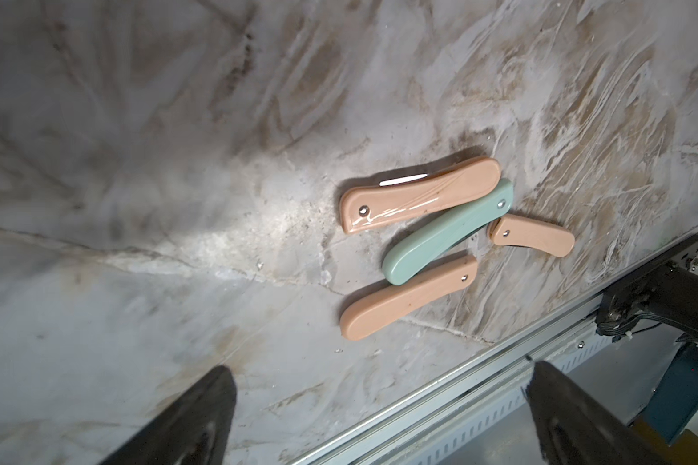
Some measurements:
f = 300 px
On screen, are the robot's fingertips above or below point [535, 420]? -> above
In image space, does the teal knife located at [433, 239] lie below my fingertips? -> no
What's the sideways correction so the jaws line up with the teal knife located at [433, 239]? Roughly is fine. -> right: 3 cm
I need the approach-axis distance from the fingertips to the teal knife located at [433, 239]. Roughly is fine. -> about 9 cm
